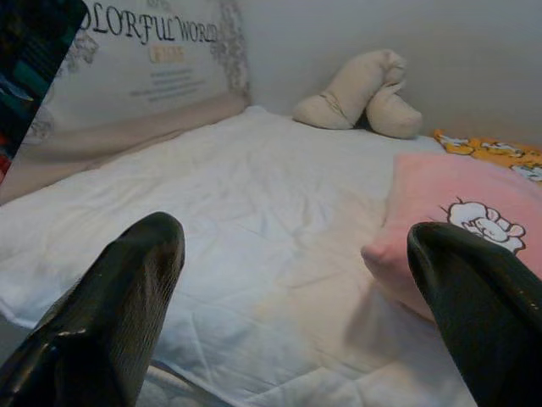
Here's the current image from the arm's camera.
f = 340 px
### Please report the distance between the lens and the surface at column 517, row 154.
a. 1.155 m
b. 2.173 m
a

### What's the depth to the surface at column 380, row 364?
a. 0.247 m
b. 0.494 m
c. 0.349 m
c

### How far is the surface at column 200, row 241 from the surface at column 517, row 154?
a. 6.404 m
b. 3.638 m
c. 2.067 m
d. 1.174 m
d

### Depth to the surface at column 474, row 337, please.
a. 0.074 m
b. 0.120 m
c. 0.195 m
a

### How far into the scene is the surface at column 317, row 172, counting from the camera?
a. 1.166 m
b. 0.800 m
b

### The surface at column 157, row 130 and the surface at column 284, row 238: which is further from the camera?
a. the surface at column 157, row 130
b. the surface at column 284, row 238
a

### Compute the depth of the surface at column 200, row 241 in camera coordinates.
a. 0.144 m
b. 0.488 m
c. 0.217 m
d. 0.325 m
b

